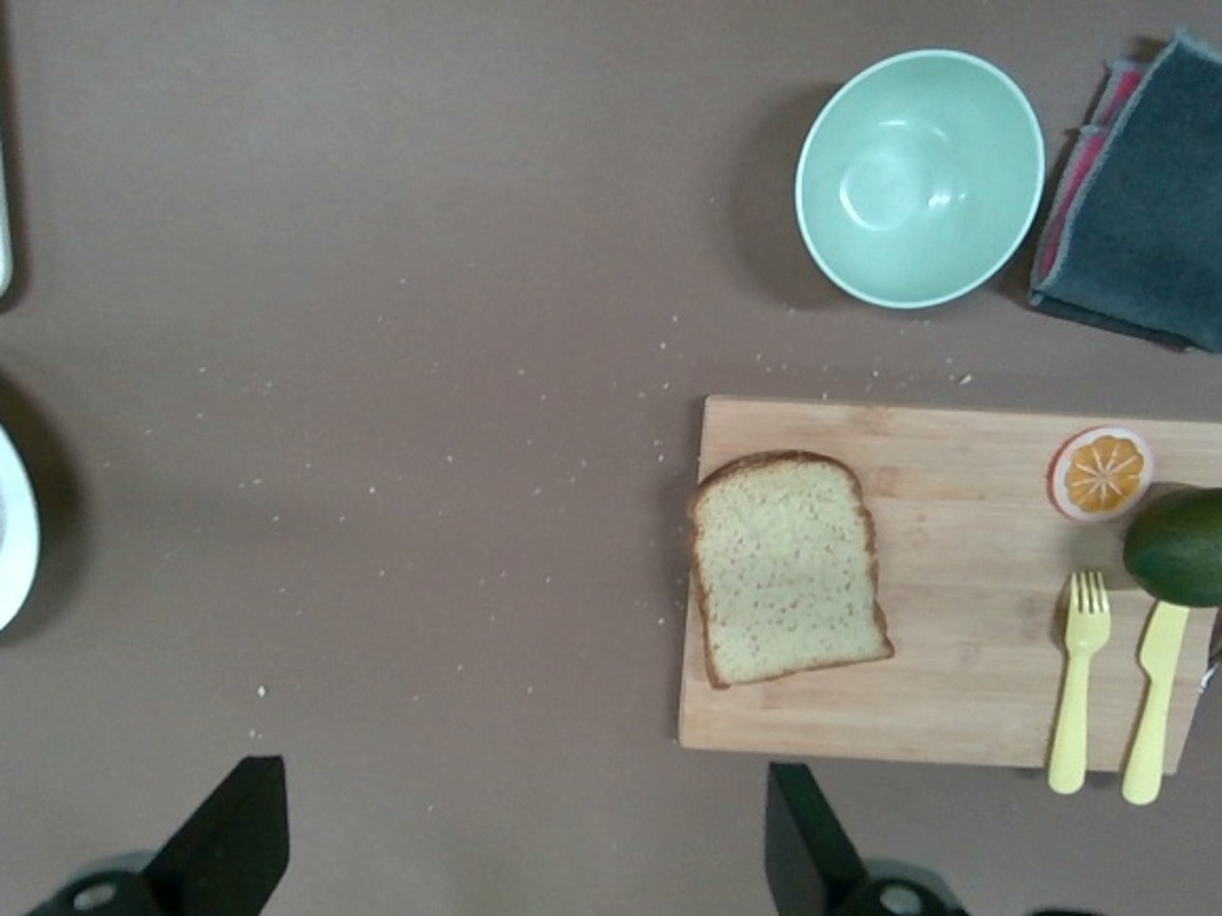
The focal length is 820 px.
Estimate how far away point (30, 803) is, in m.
0.609
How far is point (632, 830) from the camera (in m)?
0.586
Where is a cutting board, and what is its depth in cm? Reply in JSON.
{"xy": [978, 554], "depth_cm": 49.5}
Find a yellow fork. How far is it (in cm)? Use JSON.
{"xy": [1085, 608], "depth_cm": 49.1}
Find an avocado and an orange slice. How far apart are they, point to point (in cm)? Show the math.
Avocado: pixel (1189, 549), depth ≈ 43.2 cm
Orange slice: pixel (1104, 465), depth ≈ 46.9 cm
Difference in the image plane ≈ 5.1 cm
Depth difference = 46.9 - 43.2 = 3.7 cm
Total distance = sqrt(difference in the image plane^2 + depth difference^2) = sqrt(5.1^2 + 3.7^2) = 6.3 cm
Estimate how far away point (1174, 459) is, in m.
0.470
